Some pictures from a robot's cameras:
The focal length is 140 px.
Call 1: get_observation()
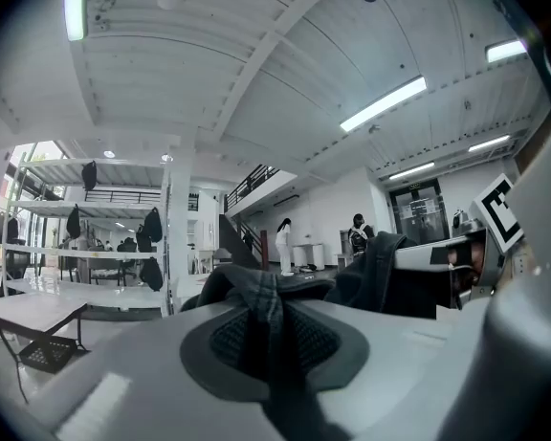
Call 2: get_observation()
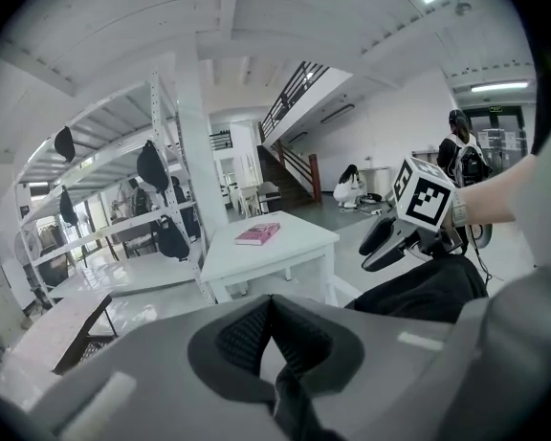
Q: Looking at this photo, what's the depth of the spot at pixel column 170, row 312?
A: Roughly 1.07 meters from the viewpoint.
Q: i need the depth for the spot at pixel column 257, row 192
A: Close to 3.08 meters.
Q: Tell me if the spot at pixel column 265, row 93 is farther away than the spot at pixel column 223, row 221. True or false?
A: True.
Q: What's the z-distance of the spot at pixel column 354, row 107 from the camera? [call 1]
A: The depth is 1.65 meters.
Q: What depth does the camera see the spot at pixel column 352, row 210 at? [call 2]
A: About 2.54 meters from the camera.
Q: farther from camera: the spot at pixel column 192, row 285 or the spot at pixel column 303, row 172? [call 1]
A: That would be the spot at pixel column 303, row 172.
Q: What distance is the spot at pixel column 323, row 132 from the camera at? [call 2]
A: The camera is 4.07 meters from the spot at pixel column 323, row 132.
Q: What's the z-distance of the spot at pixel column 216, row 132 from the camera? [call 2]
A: 6.39 meters.
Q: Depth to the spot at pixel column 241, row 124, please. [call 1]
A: The depth is 1.97 meters.
